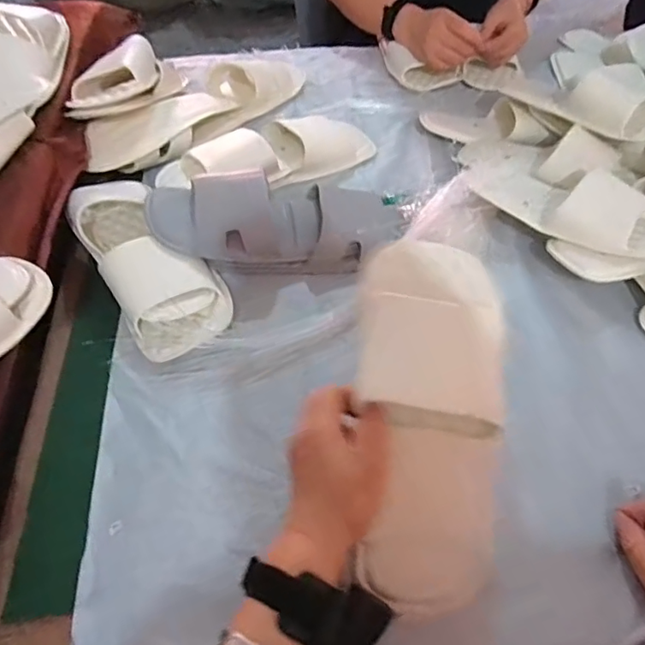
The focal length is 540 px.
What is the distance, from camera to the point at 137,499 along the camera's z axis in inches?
18.25

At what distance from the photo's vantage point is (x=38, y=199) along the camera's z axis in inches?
23.21

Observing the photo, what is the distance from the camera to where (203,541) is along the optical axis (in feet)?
1.445

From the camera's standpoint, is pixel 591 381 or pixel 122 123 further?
pixel 122 123

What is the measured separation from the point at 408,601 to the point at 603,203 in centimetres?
47.1

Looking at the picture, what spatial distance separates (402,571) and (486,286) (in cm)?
21.7

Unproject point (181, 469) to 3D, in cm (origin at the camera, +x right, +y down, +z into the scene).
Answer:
(-12.5, 13.0, 48.0)

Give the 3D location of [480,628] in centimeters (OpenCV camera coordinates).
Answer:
(11.7, 22.6, 40.0)

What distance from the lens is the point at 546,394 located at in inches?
21.12

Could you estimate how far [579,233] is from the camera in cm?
59.1

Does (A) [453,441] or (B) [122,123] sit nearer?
(A) [453,441]

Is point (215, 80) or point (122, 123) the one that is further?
point (215, 80)

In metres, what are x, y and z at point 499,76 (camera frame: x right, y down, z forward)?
(0.300, -0.417, 0.918)

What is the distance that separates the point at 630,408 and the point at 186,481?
420 millimetres

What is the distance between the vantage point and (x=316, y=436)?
0.376 m

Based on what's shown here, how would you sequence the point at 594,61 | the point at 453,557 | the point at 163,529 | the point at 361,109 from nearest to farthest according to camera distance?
the point at 453,557 < the point at 163,529 < the point at 361,109 < the point at 594,61

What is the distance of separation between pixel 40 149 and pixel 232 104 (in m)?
0.302

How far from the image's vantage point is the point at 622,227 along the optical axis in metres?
0.592

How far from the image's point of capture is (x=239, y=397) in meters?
0.518

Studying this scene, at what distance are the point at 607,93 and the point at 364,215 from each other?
331 mm

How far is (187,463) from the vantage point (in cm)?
48.4

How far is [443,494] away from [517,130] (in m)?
0.585

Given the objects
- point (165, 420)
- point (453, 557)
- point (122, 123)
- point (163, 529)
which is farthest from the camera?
point (122, 123)
